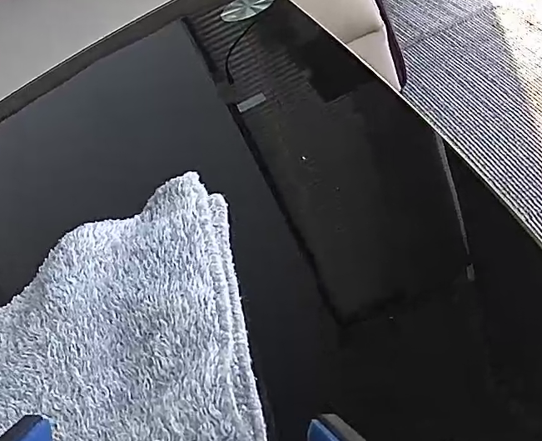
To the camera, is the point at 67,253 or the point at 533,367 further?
the point at 67,253

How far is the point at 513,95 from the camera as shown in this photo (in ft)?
3.14

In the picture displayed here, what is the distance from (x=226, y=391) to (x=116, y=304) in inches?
2.47

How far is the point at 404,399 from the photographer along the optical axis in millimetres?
171

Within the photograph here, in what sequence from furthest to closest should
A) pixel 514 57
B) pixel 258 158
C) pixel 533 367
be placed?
pixel 514 57 > pixel 258 158 > pixel 533 367

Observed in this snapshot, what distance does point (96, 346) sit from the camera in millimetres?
204

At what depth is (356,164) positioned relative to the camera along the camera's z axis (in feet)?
0.81

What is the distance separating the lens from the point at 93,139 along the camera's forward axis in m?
0.34

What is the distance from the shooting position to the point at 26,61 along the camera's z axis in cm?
61.9

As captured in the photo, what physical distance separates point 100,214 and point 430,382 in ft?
0.59

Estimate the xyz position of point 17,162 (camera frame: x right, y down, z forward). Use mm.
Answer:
(-159, -39, 367)

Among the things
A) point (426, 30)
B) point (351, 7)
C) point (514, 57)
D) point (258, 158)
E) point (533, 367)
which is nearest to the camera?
point (533, 367)

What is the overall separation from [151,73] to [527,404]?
11.71 inches

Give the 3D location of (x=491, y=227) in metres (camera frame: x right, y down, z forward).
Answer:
(0.076, 0.001, 0.202)

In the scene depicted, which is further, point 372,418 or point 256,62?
point 256,62

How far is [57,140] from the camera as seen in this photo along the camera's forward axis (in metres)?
0.36

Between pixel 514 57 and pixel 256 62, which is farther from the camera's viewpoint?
pixel 514 57

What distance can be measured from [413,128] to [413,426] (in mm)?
129

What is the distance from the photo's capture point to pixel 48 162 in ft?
1.14

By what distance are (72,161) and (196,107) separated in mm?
78

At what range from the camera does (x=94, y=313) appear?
0.21 meters

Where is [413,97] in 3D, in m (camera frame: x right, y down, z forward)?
(0.249, -0.215, 1.041)

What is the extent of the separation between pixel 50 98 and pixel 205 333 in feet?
0.96
